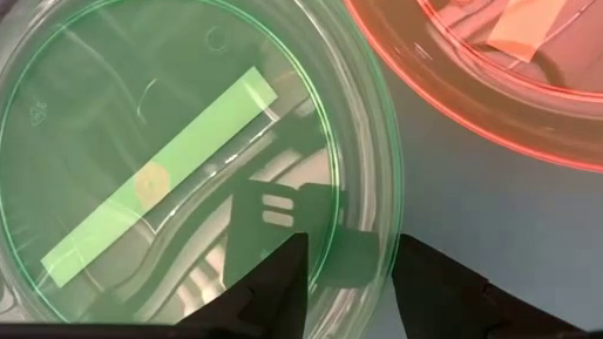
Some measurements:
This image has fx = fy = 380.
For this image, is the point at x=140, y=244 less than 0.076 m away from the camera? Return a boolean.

False

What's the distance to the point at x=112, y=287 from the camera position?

0.125 m

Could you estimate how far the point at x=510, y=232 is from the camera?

0.095 m

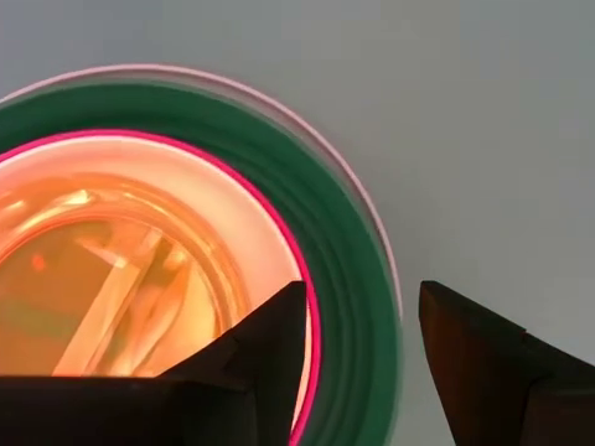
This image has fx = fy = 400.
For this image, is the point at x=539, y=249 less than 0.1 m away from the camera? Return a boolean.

False

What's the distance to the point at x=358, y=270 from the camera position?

0.190 m

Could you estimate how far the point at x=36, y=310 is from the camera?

0.189 m

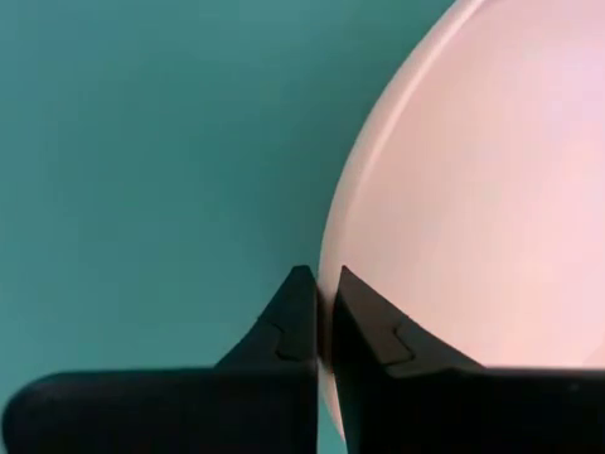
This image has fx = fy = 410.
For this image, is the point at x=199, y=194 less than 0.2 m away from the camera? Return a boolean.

True

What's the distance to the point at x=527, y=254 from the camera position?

0.150 m

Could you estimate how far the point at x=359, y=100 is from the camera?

0.150 m

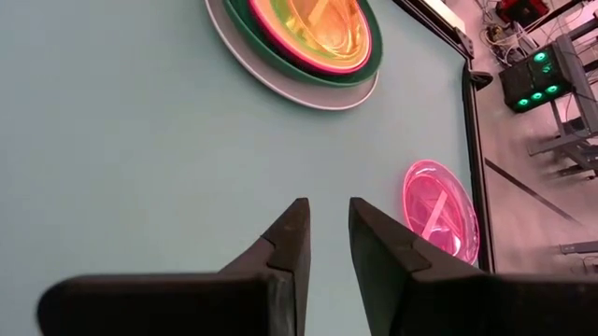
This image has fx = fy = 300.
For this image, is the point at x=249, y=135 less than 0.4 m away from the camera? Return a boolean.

True

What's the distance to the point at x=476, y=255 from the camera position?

0.438 m

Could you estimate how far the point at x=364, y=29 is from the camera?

0.442 m

